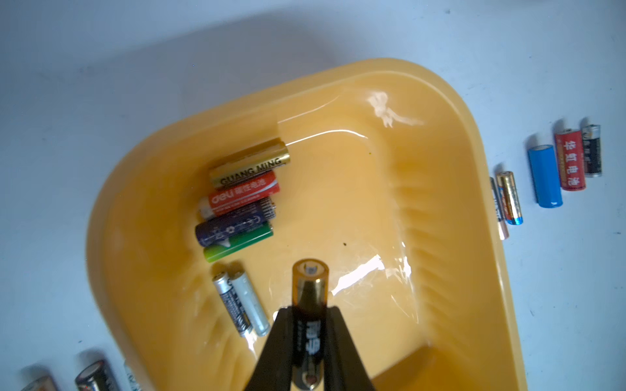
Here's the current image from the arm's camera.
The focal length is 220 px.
Estimate the camera's range to the point at 346,207. Measure in inches. Round it.
6
Can you tell how far the black-and-copper battery @ 310,283 is from the camera? Measure in inches. Round it.
3
which is nearer, the point at 566,337 or the point at 254,264
point at 254,264
For this image, determine the depth of the point at 556,330. Measure in inches. Round it.
9
Give me the range from the camera to the point at 458,285. Measure in inches. Round it.
5
